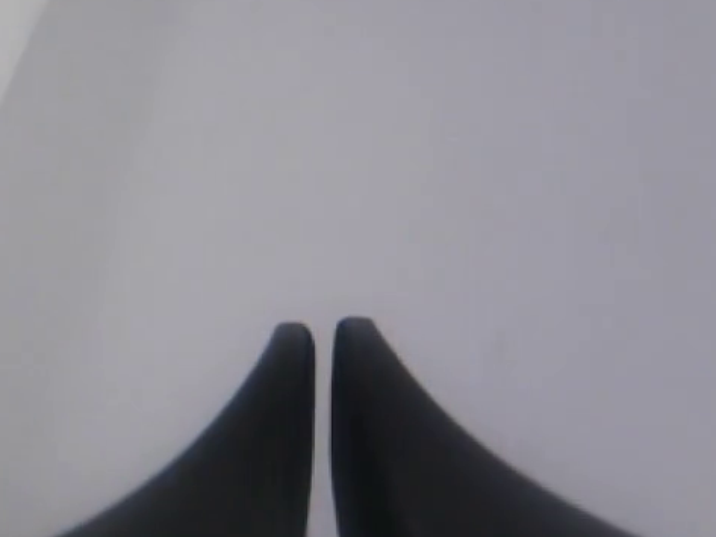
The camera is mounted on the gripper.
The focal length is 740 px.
Q: The spot at (619, 50) from the spot at (179, 27), distance? Answer in mm.
A: 247 millimetres
Q: From where this photo was taken, how far away is the spot at (619, 50)? Answer in mm.
A: 383 millimetres
Q: Give the depth of the spot at (179, 27) relative to the camera. Answer in mm.
A: 430 millimetres
Q: Checking: how far is the spot at (600, 179) from my camera right now? Answer in mm.
A: 364 millimetres
Q: Kindly provide the distance between the spot at (426, 218) and the spot at (600, 179). Answer in mm.
A: 85 millimetres
Q: What's the distance to the spot at (659, 211) from the camera position? Answer in mm.
A: 355 millimetres
